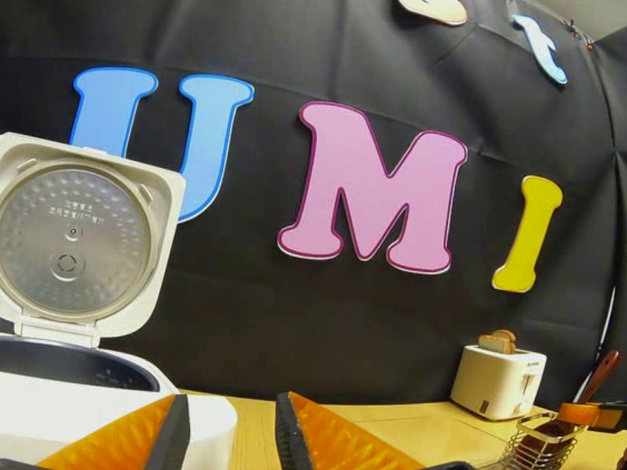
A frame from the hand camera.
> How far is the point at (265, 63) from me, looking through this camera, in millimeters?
582 mm
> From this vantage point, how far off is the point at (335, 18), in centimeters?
61.7 cm
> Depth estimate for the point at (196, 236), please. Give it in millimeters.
563 mm
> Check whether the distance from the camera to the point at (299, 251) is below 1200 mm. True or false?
True
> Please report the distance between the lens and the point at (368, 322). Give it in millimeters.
658 mm
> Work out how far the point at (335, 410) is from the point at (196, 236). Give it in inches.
18.7 in
